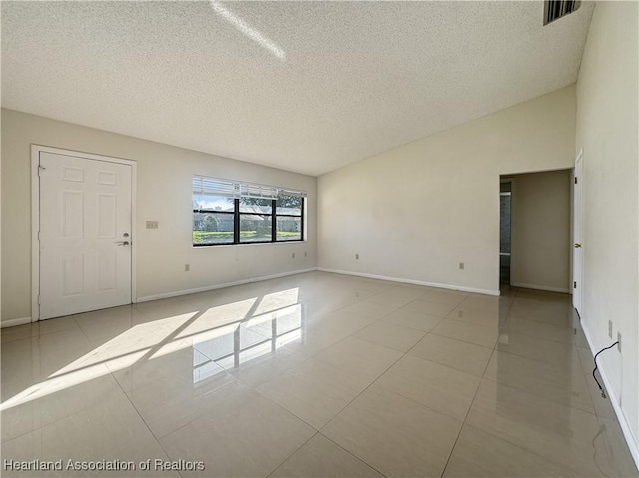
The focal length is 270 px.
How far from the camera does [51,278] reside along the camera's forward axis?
3391 mm

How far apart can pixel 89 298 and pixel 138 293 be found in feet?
1.87

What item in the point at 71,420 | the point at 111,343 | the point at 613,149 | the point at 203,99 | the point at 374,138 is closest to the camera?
the point at 71,420

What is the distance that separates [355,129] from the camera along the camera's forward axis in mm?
4555

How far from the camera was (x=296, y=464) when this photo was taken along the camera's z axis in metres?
1.32

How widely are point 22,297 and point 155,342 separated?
6.39 ft

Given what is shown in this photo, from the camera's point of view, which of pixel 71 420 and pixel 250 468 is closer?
pixel 250 468

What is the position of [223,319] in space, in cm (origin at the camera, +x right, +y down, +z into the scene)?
(-121, 102, 339)

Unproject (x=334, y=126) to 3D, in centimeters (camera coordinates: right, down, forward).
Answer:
(25, -182, 435)

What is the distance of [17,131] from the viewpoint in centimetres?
312

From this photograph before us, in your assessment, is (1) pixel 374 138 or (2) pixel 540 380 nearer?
(2) pixel 540 380

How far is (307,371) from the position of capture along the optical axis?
85.3 inches

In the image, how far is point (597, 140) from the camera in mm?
2473

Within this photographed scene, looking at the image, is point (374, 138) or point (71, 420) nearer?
point (71, 420)

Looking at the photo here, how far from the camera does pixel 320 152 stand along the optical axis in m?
5.41

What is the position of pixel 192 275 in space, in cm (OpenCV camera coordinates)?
(-223, 65, 473)

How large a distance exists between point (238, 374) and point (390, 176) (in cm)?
487

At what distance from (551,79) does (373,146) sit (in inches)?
108

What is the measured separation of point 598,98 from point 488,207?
2343 mm

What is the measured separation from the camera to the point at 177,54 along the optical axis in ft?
8.20

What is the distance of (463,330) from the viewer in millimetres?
3031

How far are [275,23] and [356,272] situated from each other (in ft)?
16.4

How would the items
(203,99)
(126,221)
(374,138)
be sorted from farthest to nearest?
(374,138) > (126,221) > (203,99)
